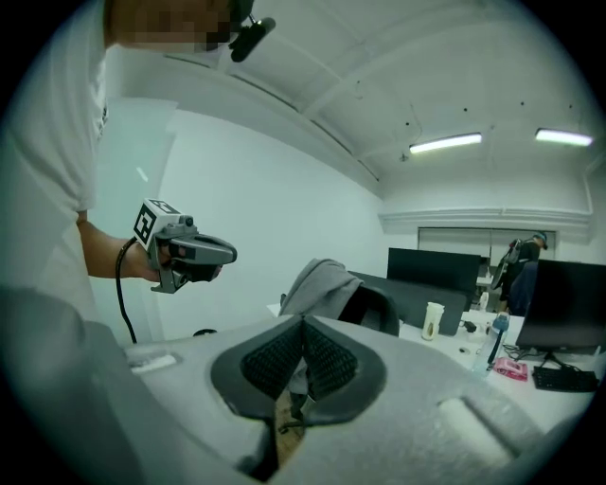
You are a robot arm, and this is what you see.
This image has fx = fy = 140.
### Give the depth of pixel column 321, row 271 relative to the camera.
0.34 metres.

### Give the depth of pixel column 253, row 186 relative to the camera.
1.62 metres.

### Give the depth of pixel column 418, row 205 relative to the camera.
3.13 metres.

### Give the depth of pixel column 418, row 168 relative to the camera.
3.05 metres.

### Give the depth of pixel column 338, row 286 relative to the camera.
0.28 metres.

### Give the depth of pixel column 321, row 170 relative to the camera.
2.33 metres.

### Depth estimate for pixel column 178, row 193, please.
1.12 metres.

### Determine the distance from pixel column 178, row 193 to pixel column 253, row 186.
0.84 metres.

